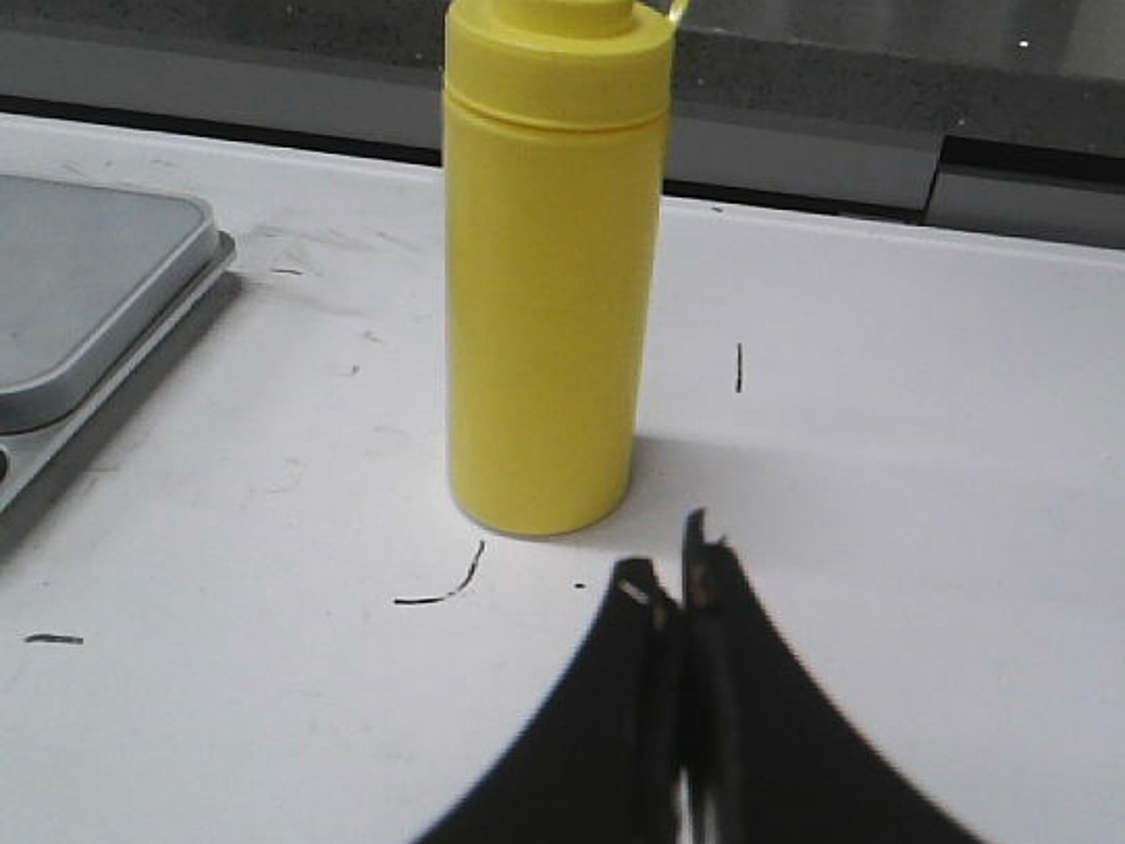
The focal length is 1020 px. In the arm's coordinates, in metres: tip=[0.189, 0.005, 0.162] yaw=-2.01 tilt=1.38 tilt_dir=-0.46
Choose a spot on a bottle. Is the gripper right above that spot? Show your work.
Bottle: pixel (552, 275)
Spot straight below the gripper: below the image
Offset right in the image ≈ -0.030 m
Offset up in the image ≈ 0.170 m
Image right, in the arm's axes = (cos(yaw), sin(yaw)) = (cos(-2.01), sin(-2.01)) = (-0.425, -0.905)
Image up, in the arm's axes = (-sin(yaw), cos(yaw)) = (0.905, -0.425)
Move = offset right × image right + offset up × image up = -0.030 × (-0.425, -0.905) + 0.170 × (0.905, -0.425) = (0.167, -0.045) m
New position = tip + move = (0.189, 0.005) + (0.167, -0.045) = (0.356, -0.040) m
Length of the move = √(0.167² + (-0.045)²) = 0.173 m
Lined up (within 0.02 m)? 0.173 ≥ 0.02, so no
